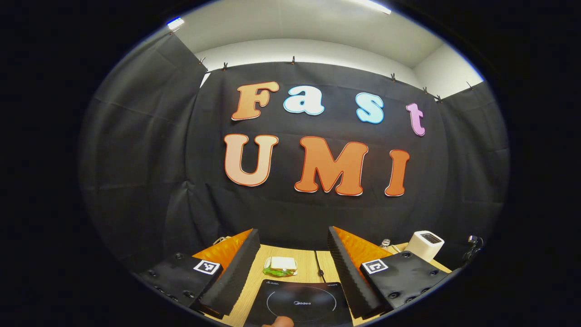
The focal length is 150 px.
**i need the depth for the sandwich at (281, 265)**
Estimated at 45.2 centimetres.

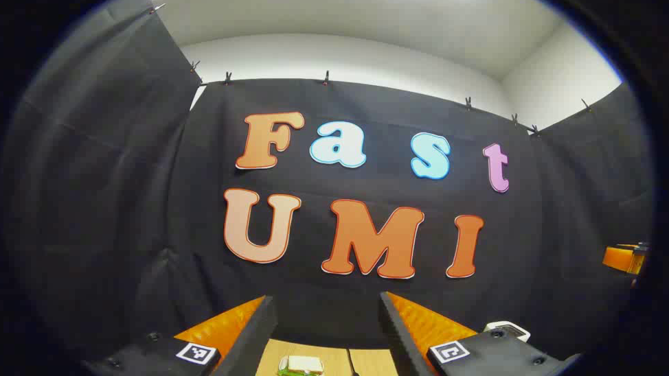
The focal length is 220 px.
**i need the depth for the spot at pixel (424, 326)**
Estimated at 9.5 centimetres.

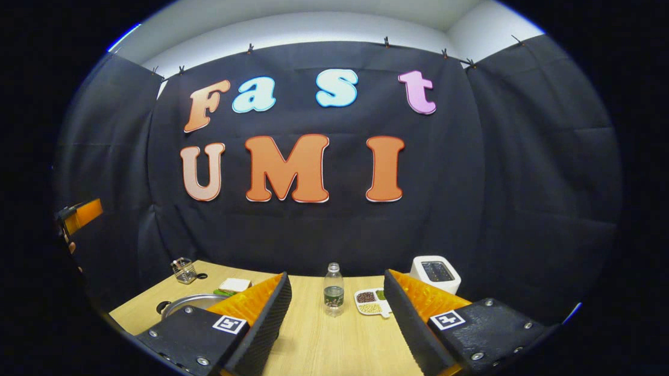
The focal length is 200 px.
**i need the depth for the spot at pixel (378, 161)**
Estimated at 75.3 centimetres.

